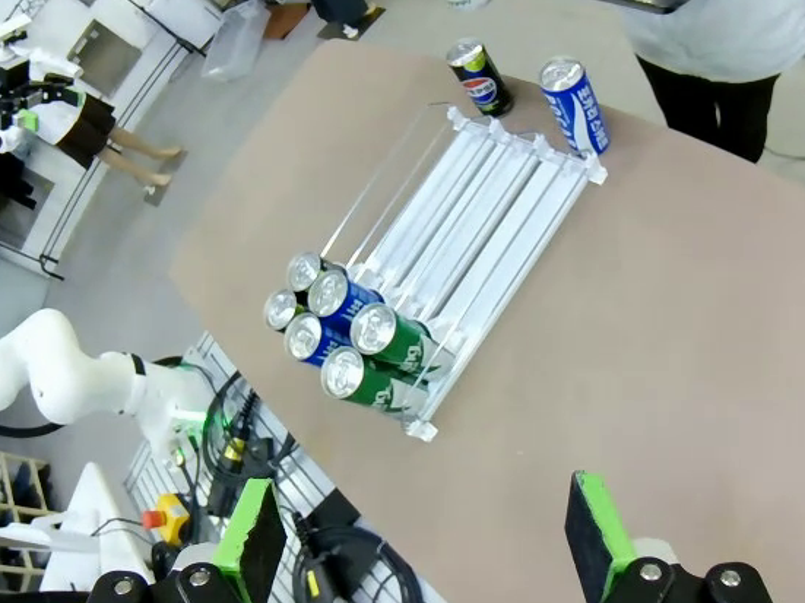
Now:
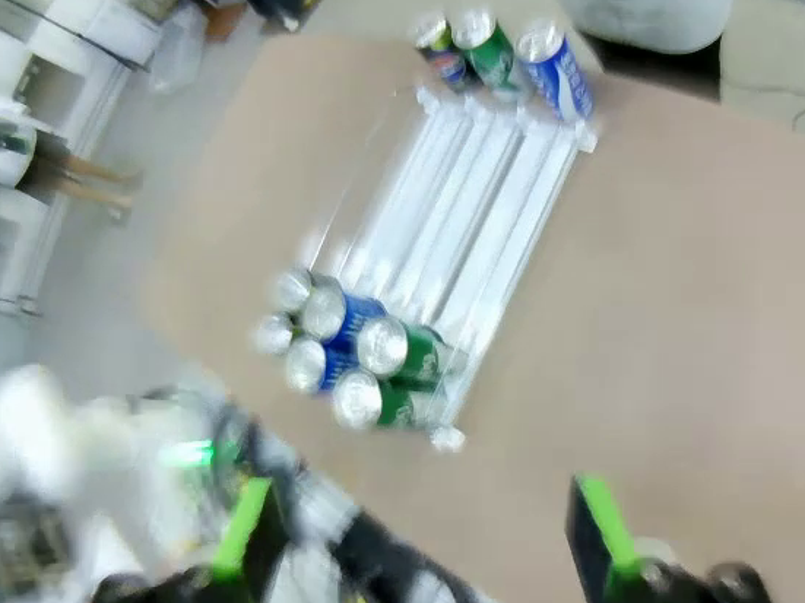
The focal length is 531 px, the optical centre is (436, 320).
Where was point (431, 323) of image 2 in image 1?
[425, 321]
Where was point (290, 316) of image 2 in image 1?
[296, 294]
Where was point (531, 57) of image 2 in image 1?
[553, 87]
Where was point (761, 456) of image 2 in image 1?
[719, 490]
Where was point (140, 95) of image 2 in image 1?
[193, 78]
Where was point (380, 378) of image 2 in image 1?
[366, 359]
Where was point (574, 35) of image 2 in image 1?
[618, 81]
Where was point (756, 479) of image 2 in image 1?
[710, 512]
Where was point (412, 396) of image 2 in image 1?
[394, 383]
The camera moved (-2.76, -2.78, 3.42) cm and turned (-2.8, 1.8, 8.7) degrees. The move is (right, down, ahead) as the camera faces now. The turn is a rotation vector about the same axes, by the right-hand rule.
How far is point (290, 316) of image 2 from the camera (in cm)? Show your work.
Same point in image 1: (296, 294)
Lens distortion: small
Without the rotation = (296, 294) rotated by (2.8, -1.8, -8.7) degrees = (273, 291)
Disparity in y = 291 − 316 = -25 px
Pixels from centre = 291 − 320 = -29 px
Depth = (focal length × move down − pixels from centre × move ahead) / disparity = (531 × (-2.78) − (-29) × 3.42) / (-25) = (-1476.18 − (-99.18)) / (-25) = -1377 / (-25) = 55.1 cm
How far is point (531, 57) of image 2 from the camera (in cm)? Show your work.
Same point in image 1: (553, 87)
Lens distortion: too large to triangulate
Estimated depth ≈ 46.1 cm
